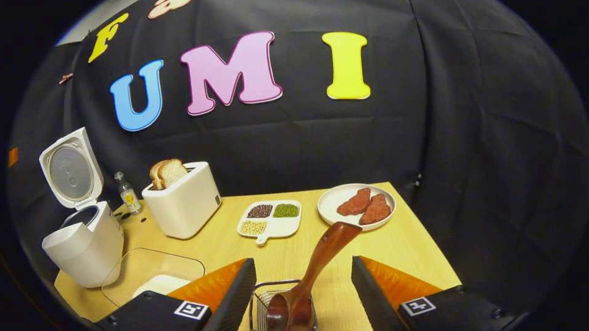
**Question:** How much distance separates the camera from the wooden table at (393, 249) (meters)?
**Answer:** 0.309m

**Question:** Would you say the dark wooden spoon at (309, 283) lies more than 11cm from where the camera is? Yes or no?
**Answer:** yes

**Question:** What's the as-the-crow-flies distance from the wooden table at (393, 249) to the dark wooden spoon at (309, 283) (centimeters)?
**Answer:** 21.7cm

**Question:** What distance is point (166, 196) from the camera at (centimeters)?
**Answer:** 38.7cm

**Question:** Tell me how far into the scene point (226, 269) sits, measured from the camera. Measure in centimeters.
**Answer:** 11.5cm

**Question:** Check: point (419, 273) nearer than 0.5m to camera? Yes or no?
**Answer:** yes

